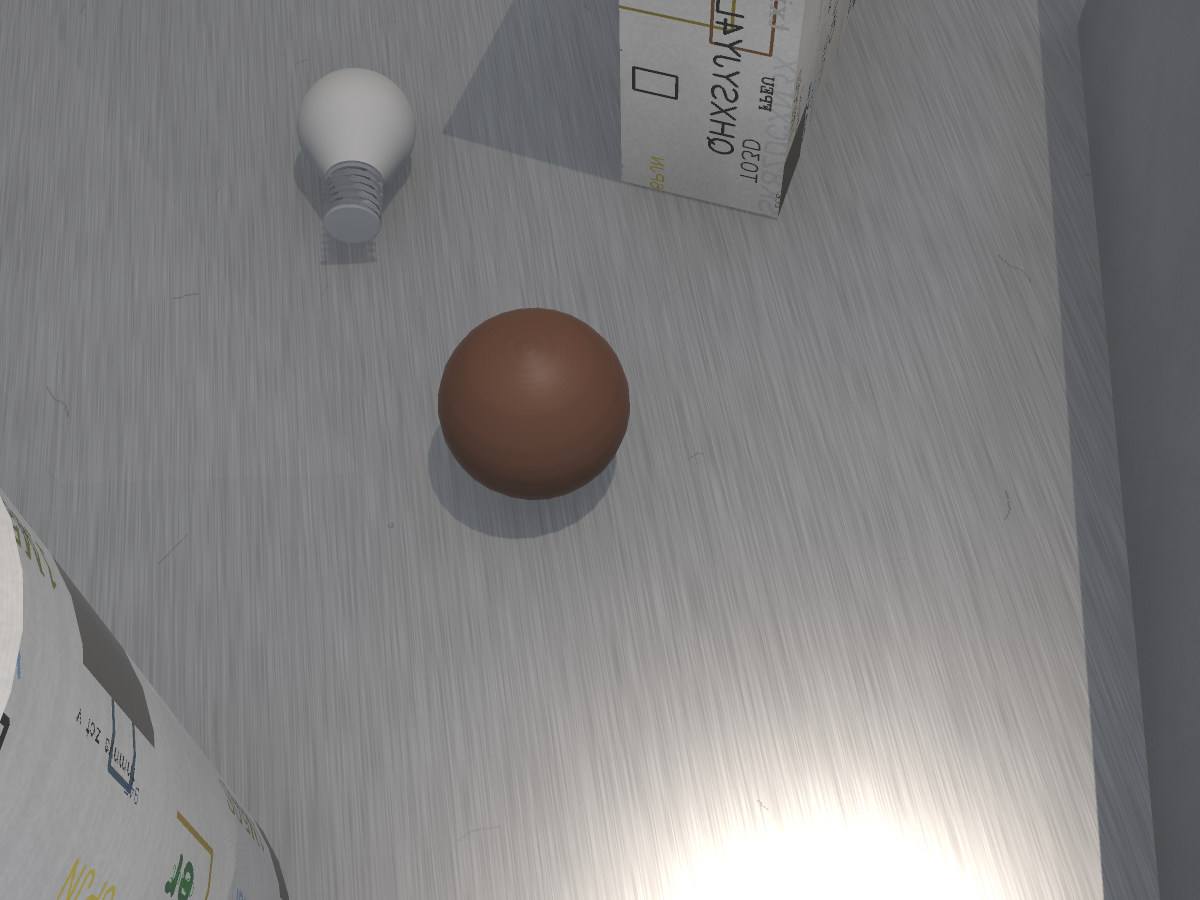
Seen from the camera, the ball located at (533, 403) lies at a depth of 238 millimetres.
Point (787, 76) has a depth from the camera of 265 millimetres.
Going straight from point (468, 155) to the ball located at (533, 403) covers 94 millimetres.
The camera sees point (674, 215) at a depth of 301 millimetres.
Along the camera's viewing axis, point (125, 664) is 158 millimetres out.
The depth of point (468, 155) is 311 millimetres.
From where the picture was taken, point (698, 192) is about 300 millimetres away.
